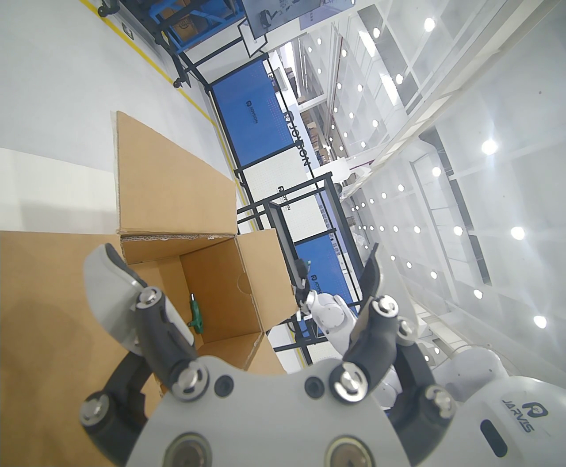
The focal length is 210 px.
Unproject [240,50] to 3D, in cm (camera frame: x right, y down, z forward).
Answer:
(-41.5, -257.5, 279.4)

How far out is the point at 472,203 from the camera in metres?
3.814

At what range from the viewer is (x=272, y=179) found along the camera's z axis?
10.357ft

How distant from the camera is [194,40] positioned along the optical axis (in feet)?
8.105

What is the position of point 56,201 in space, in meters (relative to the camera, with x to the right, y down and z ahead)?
(-0.310, -0.052, 0.288)

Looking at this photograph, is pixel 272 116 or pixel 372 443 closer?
pixel 372 443

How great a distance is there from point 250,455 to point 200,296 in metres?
0.443

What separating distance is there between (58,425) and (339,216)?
1.033m

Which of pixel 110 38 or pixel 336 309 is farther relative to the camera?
pixel 110 38

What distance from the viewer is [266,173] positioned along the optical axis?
3170 millimetres

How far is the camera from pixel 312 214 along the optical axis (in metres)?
3.085

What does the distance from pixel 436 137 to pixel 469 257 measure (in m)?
2.493

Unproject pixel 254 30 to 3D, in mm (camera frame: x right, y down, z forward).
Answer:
(-174, -2248, 2176)

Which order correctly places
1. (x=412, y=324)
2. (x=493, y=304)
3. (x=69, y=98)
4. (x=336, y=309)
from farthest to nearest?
(x=493, y=304) > (x=69, y=98) > (x=336, y=309) > (x=412, y=324)

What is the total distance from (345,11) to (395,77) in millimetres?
1793

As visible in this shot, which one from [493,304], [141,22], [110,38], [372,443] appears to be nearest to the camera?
[372,443]

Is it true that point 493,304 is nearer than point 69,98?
No

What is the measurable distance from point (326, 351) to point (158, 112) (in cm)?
345.7

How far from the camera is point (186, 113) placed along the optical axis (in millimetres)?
2327

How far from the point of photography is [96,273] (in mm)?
81

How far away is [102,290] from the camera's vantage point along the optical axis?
0.085 m

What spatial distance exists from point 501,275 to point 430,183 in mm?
2179

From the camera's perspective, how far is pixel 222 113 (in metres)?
3.256
